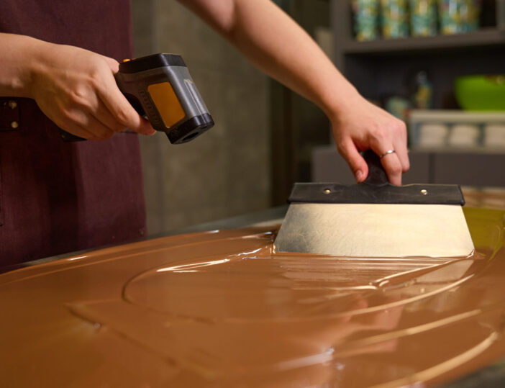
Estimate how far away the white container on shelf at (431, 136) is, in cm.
212.1
